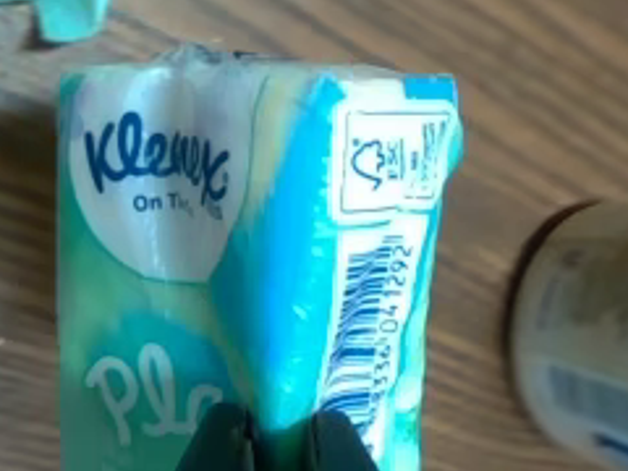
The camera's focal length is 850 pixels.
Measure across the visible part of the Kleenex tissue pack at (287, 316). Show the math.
Real size ~ 4.9 cm
Edges: (61, 316), (425, 316)
Apparent size = 425 - 61 = 364 px
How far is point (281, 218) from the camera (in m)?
0.089
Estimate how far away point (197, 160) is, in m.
0.097
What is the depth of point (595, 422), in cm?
18.8
